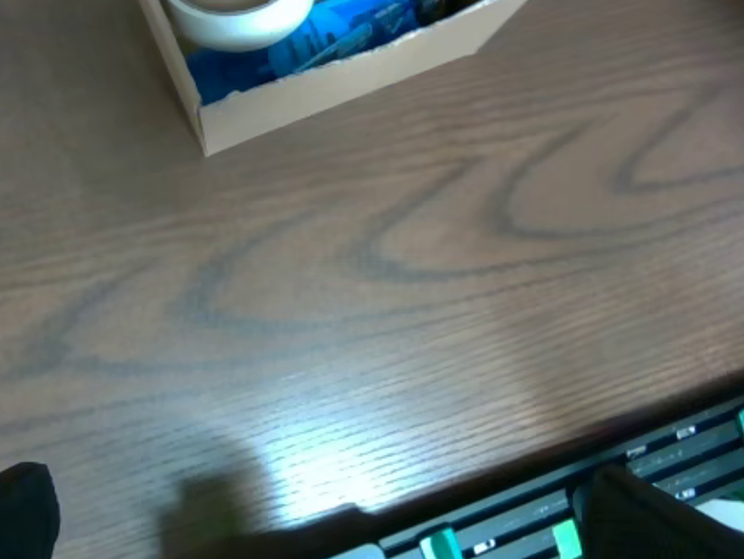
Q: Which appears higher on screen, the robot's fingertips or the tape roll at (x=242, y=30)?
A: the tape roll at (x=242, y=30)
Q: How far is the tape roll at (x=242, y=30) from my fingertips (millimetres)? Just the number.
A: 286
